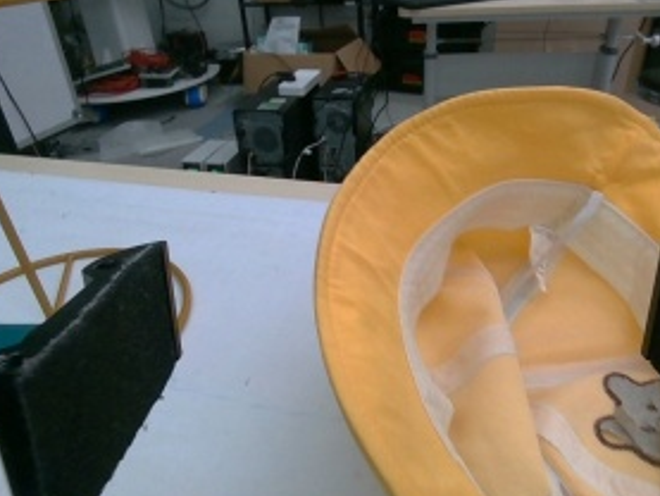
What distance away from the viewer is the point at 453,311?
0.754ft

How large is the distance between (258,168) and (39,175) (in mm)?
1161

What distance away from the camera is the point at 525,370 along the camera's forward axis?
252 mm

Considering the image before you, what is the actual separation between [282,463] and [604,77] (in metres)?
1.811

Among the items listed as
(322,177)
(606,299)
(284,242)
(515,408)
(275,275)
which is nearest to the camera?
(515,408)

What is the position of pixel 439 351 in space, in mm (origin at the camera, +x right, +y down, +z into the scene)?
(48, 45, 225)

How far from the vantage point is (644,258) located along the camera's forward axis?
24.0 cm

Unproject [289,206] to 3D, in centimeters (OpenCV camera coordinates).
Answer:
(-3.2, -3.4, 41.9)

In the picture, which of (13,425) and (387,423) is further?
(387,423)

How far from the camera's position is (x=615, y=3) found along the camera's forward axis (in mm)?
1200

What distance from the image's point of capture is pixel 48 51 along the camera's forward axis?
2.118 metres

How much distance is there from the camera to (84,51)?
8.680ft

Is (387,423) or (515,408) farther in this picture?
(515,408)

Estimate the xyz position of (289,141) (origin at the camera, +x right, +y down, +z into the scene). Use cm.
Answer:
(-12.4, -33.2, 162.8)

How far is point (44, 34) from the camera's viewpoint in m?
2.083

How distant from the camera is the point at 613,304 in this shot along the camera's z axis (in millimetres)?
256

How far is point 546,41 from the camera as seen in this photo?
210.4 centimetres

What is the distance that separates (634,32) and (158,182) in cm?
180.5

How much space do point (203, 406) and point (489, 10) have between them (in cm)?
127.1

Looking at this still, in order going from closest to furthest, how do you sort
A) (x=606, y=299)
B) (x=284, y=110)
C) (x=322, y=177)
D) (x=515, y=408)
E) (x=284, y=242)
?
(x=515, y=408) < (x=606, y=299) < (x=284, y=242) < (x=284, y=110) < (x=322, y=177)

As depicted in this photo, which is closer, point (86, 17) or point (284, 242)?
point (284, 242)

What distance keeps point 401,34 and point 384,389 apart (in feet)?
9.035

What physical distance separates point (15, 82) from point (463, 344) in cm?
229.1
